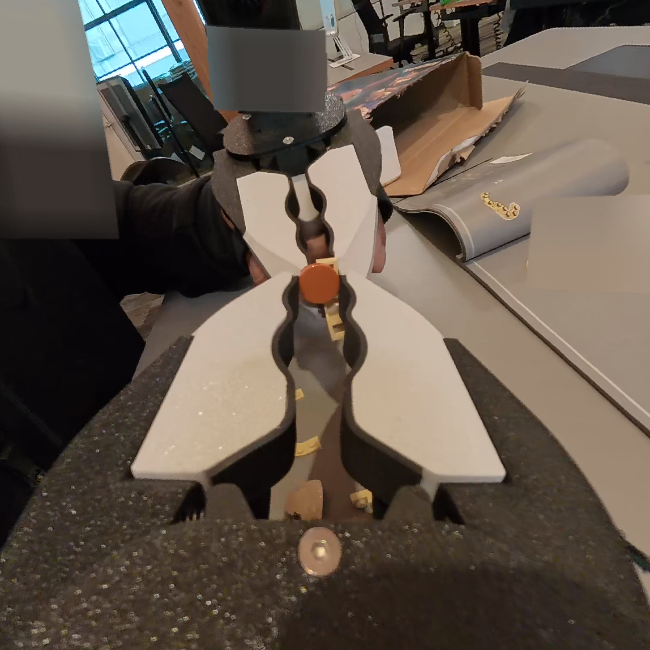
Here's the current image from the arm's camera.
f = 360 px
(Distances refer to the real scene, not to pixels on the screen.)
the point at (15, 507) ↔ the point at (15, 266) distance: 0.159 metres
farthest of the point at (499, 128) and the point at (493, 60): the point at (493, 60)
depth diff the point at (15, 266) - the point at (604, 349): 0.055 metres
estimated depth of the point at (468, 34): 3.278 metres
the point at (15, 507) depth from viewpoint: 0.206 metres
